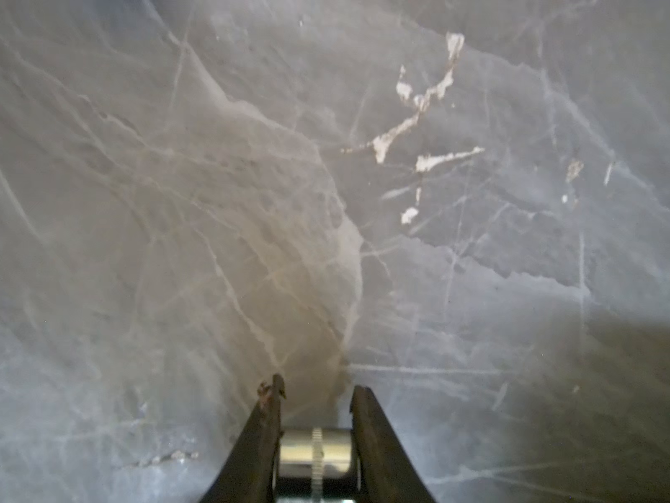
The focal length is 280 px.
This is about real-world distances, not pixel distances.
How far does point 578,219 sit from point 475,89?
66mm

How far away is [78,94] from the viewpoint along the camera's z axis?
0.291ft

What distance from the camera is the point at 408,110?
11.2 cm

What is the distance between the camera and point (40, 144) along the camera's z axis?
86mm

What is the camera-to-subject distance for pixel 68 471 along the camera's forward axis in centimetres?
8.8

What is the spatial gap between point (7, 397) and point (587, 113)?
0.786 ft

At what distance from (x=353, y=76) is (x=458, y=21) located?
5.0cm

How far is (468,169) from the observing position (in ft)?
0.381

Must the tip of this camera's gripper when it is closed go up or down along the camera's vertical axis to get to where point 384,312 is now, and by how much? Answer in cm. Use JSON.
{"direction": "up", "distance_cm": 2.7}

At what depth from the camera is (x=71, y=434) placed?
8.8 cm

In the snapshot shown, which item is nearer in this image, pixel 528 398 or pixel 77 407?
pixel 77 407

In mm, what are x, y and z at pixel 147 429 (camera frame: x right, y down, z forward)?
(-64, 57, 92)

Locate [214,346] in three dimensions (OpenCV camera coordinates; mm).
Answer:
(-43, 31, 97)

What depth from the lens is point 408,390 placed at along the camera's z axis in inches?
4.34

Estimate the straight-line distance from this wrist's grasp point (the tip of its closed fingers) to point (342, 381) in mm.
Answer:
14

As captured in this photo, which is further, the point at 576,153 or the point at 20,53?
the point at 576,153

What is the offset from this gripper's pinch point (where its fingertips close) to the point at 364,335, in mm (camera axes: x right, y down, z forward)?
(19, -19, 11)

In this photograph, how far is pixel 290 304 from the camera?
102 millimetres

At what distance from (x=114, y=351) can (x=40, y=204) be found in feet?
0.173

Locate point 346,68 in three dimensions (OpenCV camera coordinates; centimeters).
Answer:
(0.4, -6.6, 10.7)

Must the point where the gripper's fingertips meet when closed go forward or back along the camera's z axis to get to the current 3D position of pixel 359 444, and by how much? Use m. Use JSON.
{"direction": "back", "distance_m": 0.019}

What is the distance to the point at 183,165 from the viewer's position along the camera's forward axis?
0.095 metres

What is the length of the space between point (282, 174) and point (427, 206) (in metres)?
0.057

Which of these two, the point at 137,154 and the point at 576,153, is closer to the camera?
the point at 137,154

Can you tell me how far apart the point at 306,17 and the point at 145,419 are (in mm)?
148
